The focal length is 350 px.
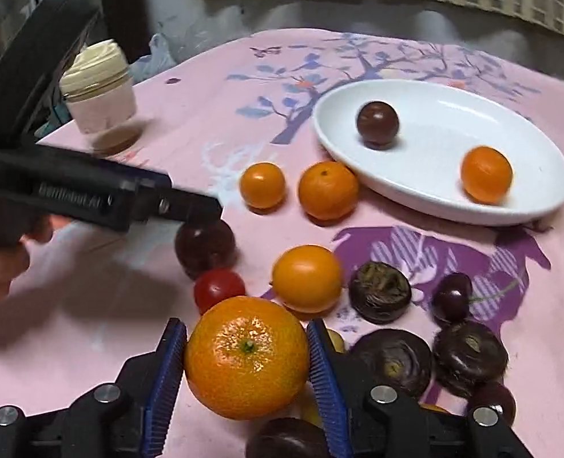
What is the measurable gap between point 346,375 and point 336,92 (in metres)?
0.330

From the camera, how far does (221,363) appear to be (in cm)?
10.0

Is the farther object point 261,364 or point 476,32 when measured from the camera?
point 476,32

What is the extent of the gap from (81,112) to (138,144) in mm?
78

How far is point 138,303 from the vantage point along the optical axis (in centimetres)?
20.6

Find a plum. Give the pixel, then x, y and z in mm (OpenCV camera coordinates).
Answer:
(378, 125), at (87, -92, 297)

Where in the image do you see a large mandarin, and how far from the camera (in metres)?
[248, 358], 0.101 metres

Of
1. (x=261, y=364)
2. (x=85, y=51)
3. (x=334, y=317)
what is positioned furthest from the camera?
(x=85, y=51)

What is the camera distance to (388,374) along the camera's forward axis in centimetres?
14.4

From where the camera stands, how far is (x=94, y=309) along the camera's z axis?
0.204 metres

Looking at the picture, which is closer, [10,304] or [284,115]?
[10,304]

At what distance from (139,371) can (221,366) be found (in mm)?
26

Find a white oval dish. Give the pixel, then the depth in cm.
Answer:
(531, 130), 30.5 cm

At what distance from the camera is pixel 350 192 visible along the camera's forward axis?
24.2 centimetres

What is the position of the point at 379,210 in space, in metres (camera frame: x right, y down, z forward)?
(0.072, -0.014, 0.254)

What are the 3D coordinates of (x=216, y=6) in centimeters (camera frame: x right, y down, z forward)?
(-25.2, -94.2, 125.2)

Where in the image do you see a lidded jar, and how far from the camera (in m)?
[99,95], 0.321 m

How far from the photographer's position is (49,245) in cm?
25.4

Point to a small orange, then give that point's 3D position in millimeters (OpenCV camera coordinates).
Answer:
[487,174], at (156, -42, 232)

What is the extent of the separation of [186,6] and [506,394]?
168.7 cm

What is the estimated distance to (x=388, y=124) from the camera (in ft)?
0.969

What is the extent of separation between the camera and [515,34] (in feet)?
2.566
